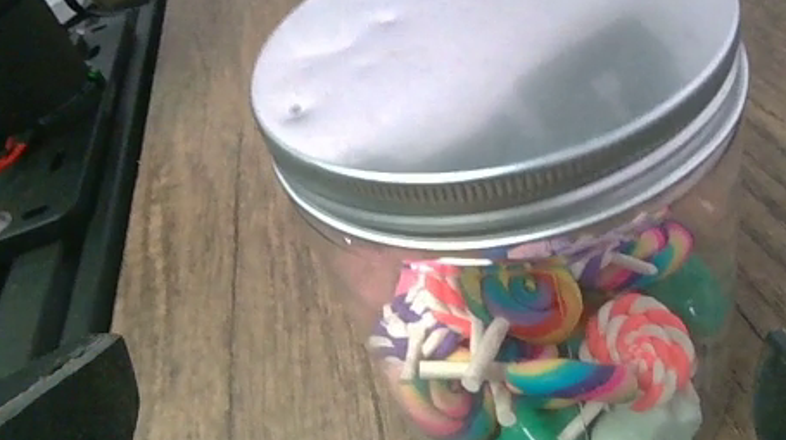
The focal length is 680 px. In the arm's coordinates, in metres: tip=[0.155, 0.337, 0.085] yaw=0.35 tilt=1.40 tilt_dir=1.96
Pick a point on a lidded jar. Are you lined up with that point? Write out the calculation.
Lidded jar: pixel (520, 218)
Where the gripper would land if lowered vertically: below the image
Offset right in the image: about 0.014 m
Offset up in the image: about 0.010 m
Image right, in the arm's axes = (cos(yaw), sin(yaw)) = (cos(0.35), sin(0.35)) = (0.939, 0.343)
Image up, in the arm's axes = (-sin(yaw), cos(yaw)) = (-0.343, 0.939)
Move = offset right * image right + offset up * image up = 0.014 * (0.939, 0.343) + 0.010 * (-0.343, 0.939) = (0.010, 0.014) m
New position = tip + move = (0.155, 0.337) + (0.010, 0.014) = (0.165, 0.351) m
Distance to move = sqrt(0.010^2 + 0.014^2) = 0.017 m
Lined up (within 0.02 m)? 0.017 < 0.02, so yes
